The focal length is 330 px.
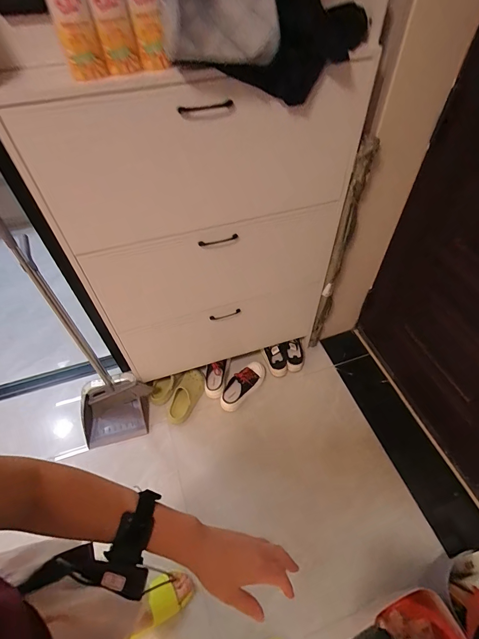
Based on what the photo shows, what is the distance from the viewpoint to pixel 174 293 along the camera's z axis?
1066 millimetres

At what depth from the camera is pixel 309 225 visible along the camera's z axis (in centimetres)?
98.4

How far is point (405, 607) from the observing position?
32.78 inches

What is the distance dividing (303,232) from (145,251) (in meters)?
0.468

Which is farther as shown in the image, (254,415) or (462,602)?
(254,415)

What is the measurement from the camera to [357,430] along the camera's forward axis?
53.17 inches

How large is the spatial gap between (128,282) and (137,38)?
0.577 metres

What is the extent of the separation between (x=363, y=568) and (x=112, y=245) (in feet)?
4.011

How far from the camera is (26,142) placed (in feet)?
2.475

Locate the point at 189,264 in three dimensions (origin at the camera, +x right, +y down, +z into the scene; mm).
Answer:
(-150, -166, 987)

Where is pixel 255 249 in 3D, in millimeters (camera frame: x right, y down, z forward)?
(50, -213, 1004)

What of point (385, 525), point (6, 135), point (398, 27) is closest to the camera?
point (6, 135)

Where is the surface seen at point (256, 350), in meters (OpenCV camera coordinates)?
(0.079, 0.141, 1.491)

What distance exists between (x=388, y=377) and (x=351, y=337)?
0.253 m

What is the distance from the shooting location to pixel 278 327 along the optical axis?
1.340 metres

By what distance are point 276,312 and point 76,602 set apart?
98.5 cm

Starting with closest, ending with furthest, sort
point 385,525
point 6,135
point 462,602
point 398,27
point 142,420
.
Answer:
1. point 6,135
2. point 398,27
3. point 462,602
4. point 385,525
5. point 142,420

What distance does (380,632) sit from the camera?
1.627ft

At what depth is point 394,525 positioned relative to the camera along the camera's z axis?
3.653 ft

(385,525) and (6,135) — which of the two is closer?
(6,135)

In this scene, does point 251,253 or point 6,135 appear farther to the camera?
point 251,253

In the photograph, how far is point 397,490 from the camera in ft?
3.901

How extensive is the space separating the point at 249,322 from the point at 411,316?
66.4 centimetres
